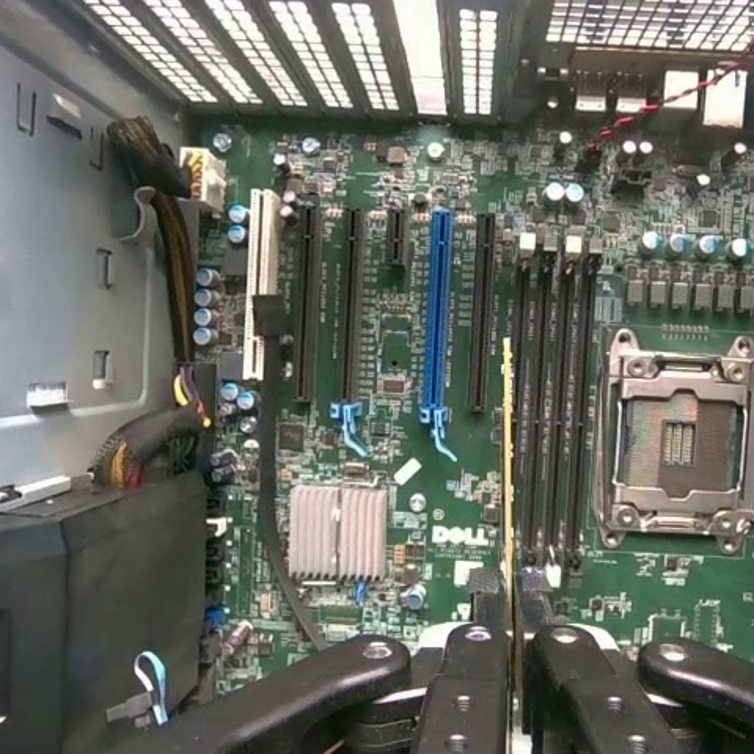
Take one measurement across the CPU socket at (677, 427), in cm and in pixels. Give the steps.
Physical span ~ 8.4 cm
Edges: (672, 533), (682, 354)
Span in pixels = sqrt((682 - 672)**2 + (533 - 354)**2) = 179 px
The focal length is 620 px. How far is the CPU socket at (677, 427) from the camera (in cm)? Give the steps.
Depth = focal length * physical span / span in pixels = 620 * 8.4 / 179 = 29.1 cm
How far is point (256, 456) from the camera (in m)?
0.295
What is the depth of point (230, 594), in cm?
29.8
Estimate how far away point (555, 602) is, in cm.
29.5
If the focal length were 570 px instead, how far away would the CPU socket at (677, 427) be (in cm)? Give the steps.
Depth = focal length * physical span / span in pixels = 570 * 8.4 / 179 = 26.7 cm
